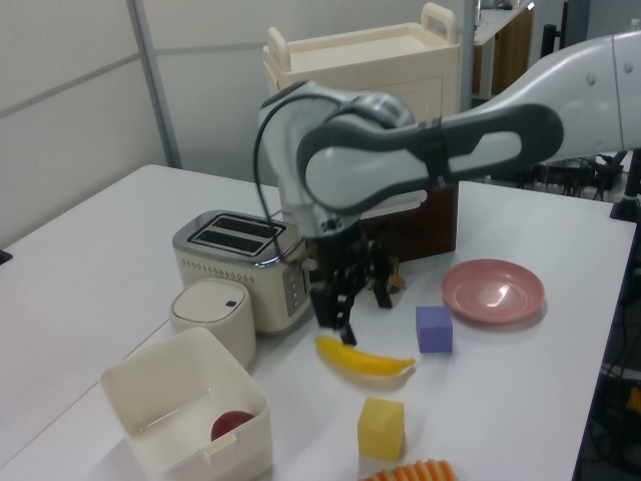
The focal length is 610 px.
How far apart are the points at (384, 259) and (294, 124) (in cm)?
25.7
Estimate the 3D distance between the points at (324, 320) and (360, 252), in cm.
10.3
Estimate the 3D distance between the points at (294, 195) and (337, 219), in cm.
5.9
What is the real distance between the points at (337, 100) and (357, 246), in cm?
18.9
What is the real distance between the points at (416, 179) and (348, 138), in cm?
7.8
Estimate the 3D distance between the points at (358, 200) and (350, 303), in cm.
21.9
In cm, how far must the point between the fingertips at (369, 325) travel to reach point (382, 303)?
4.4
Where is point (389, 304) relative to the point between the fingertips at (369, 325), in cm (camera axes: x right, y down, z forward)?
3.0, -2.8, 1.7
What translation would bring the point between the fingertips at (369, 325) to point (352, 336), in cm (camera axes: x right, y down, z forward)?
-2.6, 0.9, -4.5
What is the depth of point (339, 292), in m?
0.803
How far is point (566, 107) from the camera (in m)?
0.556
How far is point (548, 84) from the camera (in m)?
0.562
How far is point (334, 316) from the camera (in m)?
0.788
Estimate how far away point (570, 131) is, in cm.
56.4
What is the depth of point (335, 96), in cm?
69.5
